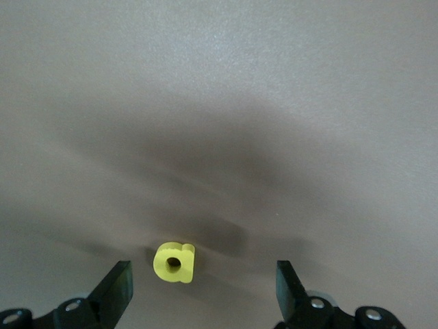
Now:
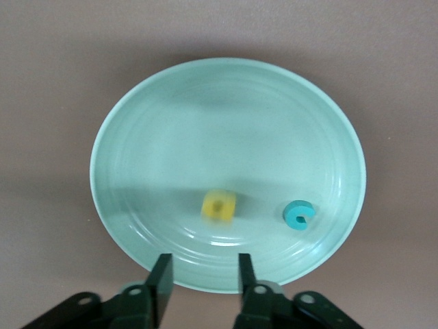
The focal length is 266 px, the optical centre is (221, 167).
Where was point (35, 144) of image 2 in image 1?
out of view
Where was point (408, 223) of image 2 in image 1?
[7, 198]
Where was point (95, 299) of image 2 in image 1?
on the gripper
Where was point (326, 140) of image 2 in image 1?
out of view
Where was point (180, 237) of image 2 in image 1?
out of view
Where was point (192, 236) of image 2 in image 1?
out of view
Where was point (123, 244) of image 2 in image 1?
out of view
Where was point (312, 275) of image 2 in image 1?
out of view
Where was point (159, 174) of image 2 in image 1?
out of view
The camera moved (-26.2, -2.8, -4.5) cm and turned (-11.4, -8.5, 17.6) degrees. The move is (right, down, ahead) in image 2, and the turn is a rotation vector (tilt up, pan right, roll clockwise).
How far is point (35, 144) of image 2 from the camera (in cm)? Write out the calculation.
Same point in image 1: out of view, so can't triangulate
Depth by eye ≈ 20.8 cm
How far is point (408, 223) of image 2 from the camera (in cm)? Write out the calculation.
Same point in image 1: (7, 198)
Lens distortion: small
Without the rotation = (7, 198) rotated by (11.4, 8.5, -17.6) degrees = (78, 196)
Disparity in x = 78 − 408 = -330 px
Pixels from centre = 78 − 221 = -143 px
Depth = (focal length × move right − pixels from centre × move ahead) / disparity = (266 × (-26.2) − (-143) × (-4.5)) / (-330) = (-6969.2 − 643.5) / (-330) = -7612.7 / (-330) = 23.1 cm
